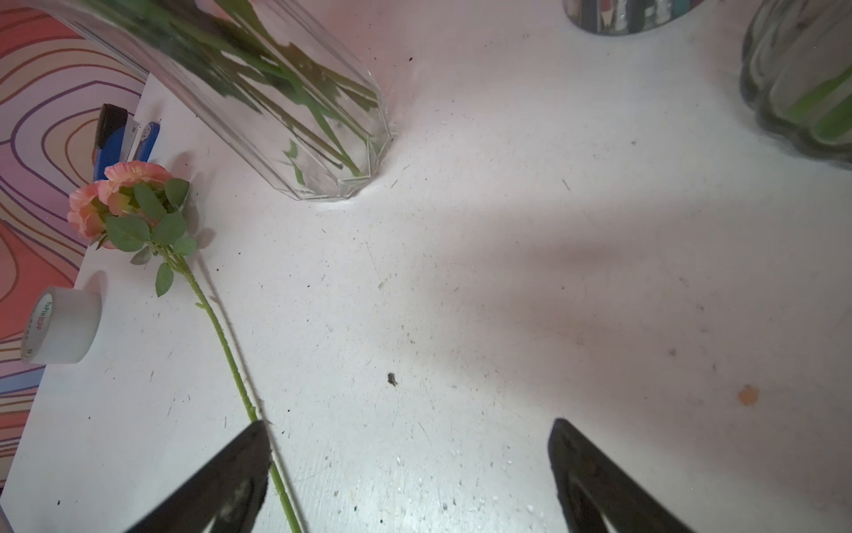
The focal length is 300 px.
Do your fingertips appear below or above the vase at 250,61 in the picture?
below
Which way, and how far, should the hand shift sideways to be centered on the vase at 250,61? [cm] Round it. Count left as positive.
10
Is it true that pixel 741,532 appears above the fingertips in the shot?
no
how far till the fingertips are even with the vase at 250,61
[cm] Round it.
14
